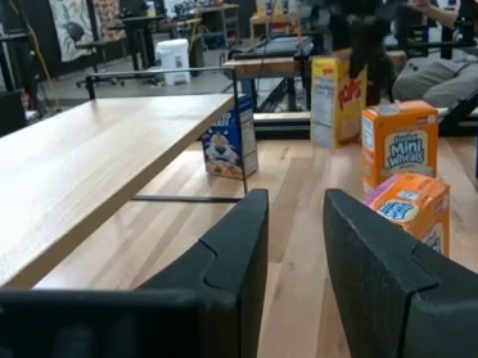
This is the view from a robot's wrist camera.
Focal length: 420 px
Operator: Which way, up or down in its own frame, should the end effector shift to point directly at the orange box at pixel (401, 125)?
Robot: Move down.
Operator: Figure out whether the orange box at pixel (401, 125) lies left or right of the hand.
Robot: I'm going with right.
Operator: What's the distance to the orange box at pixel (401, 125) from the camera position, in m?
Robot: It's about 0.452 m away.
